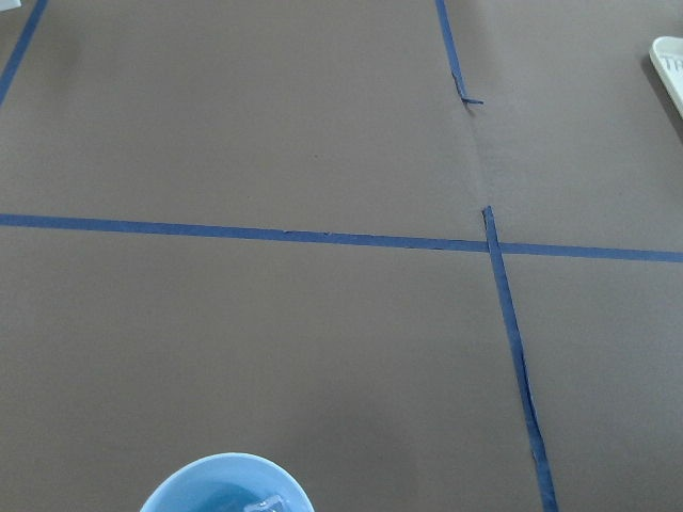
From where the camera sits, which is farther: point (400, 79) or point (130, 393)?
point (400, 79)

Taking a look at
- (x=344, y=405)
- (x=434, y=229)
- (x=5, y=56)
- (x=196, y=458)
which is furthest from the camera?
(x=5, y=56)

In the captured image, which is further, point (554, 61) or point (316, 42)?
point (554, 61)

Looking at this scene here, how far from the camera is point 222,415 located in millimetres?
302

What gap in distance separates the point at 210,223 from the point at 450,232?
187 mm

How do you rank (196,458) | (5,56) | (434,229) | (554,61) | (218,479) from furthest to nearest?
(554,61) → (5,56) → (434,229) → (196,458) → (218,479)

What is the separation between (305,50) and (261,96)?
8.0 centimetres

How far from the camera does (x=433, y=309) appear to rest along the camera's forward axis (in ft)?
1.183

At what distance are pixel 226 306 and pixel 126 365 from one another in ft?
0.234

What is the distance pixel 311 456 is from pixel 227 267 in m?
0.141

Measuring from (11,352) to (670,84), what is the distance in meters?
0.650

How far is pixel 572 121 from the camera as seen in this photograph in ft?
1.611

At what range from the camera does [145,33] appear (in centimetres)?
46.5

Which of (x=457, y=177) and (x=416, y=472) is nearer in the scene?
(x=416, y=472)

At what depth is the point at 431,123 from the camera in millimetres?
460

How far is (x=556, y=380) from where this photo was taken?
1.135 ft

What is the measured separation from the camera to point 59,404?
0.958ft

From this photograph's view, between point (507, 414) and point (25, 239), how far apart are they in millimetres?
349

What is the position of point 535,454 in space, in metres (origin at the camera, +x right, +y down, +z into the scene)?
(0.124, 0.126, 0.317)

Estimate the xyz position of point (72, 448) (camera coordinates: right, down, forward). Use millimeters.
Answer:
(-154, 108, 281)

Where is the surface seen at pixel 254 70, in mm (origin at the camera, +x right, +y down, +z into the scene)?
(-81, -175, 461)

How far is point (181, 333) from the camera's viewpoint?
1.066ft

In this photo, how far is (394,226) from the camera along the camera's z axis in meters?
0.394
